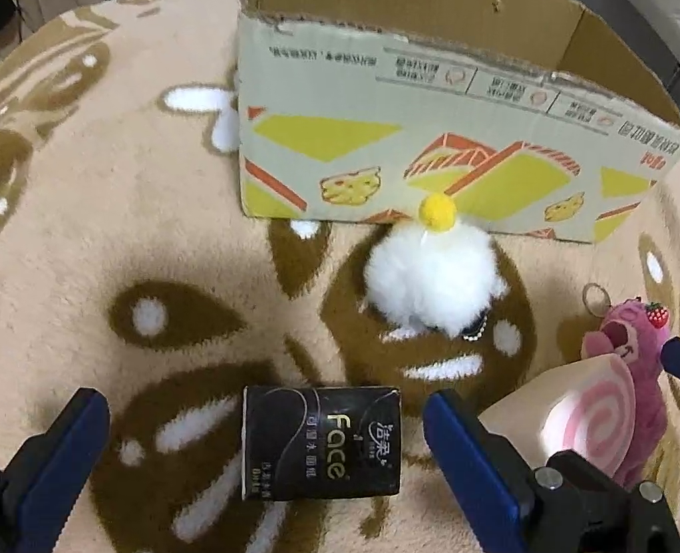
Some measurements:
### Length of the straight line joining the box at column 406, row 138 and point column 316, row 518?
16.5 cm.

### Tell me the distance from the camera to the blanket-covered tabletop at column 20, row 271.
17.4 cm.

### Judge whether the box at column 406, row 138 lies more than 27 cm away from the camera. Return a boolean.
False

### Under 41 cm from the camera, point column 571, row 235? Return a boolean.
True

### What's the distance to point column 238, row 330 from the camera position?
17.9 cm.

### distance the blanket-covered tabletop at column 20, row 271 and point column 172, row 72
17.5 cm.

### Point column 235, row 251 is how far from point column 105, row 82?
18.3 cm.

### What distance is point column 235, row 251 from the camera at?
19.4 cm.

